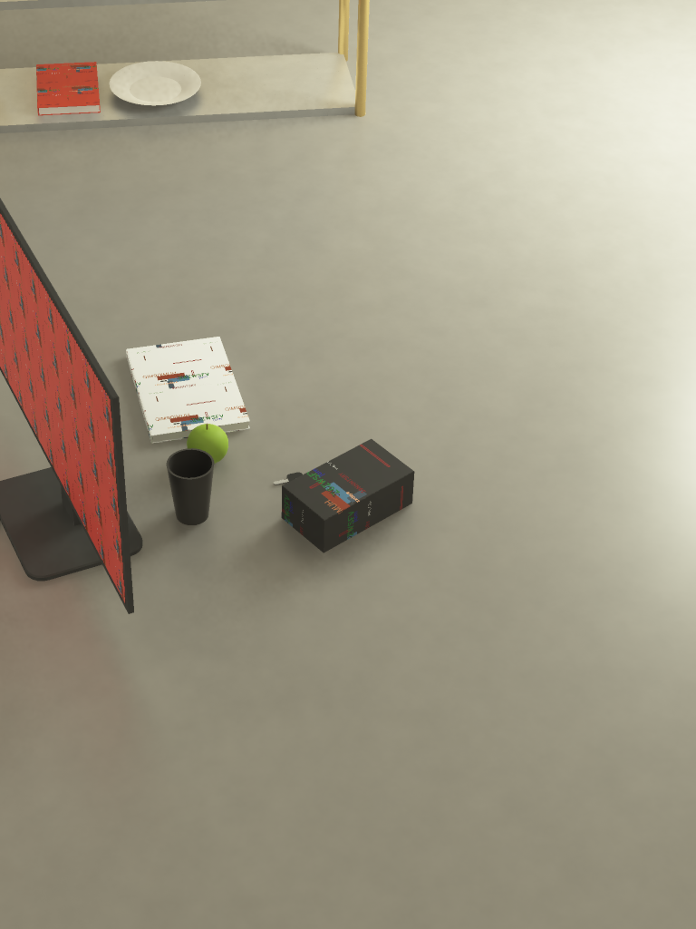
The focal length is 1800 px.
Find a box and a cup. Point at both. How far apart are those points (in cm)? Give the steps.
Box: pixel (347, 494), depth ≈ 253.9 cm
Cup: pixel (190, 484), depth ≈ 251.4 cm
Difference across the image ≈ 21.9 cm
Depth difference = 253.9 - 251.4 = 2.5 cm
Total distance = √(difference across the image² + depth difference²) = √(21.9² + 2.5²) = 22.0 cm
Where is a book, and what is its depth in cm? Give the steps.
Location: (186, 388)
Edges: (137, 396), (236, 382)
Size in pixels = √((236 - 137)² + (396 - 382)²) = 100 px
True size ≈ 15.5 cm
Depth = focal length · true size / size in pixels = 1800 · 15.5 / 100 = 279.0 cm
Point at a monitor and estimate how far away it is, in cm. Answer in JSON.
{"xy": [69, 429], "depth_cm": 236.6}
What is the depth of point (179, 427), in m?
2.717
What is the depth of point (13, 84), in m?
3.502
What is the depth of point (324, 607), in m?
2.456
